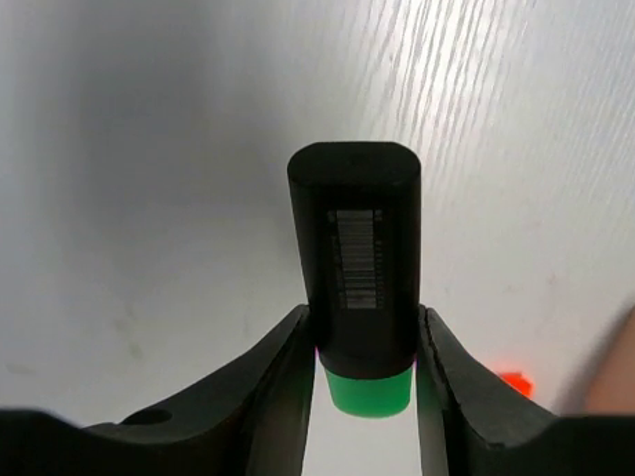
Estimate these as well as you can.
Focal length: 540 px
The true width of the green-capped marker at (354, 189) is 2.5 cm.
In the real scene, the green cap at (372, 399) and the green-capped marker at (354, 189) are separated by 7.7 cm, point to point.
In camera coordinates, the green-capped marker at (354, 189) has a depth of 9.6 cm.
